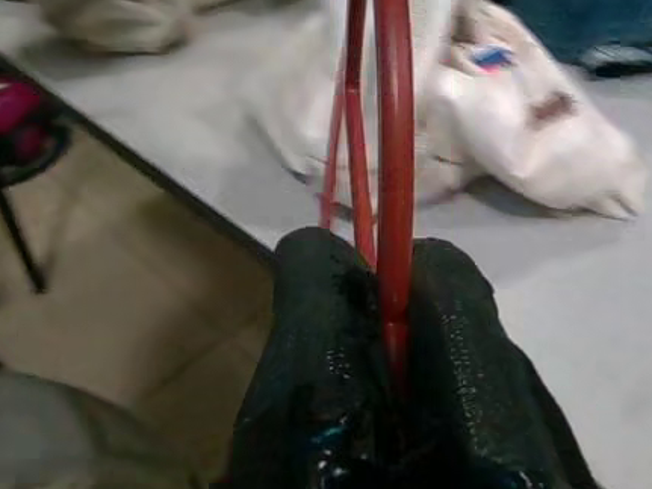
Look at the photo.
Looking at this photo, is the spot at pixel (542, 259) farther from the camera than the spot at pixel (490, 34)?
no
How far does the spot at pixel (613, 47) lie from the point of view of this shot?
0.415 metres from the camera.
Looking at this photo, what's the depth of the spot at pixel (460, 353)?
It's about 0.065 metres away.
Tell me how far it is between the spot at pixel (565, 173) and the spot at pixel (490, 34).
approx 0.097 metres
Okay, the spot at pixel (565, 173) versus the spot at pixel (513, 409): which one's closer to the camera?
Closer: the spot at pixel (513, 409)
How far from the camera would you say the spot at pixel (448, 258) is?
0.080 metres from the camera.
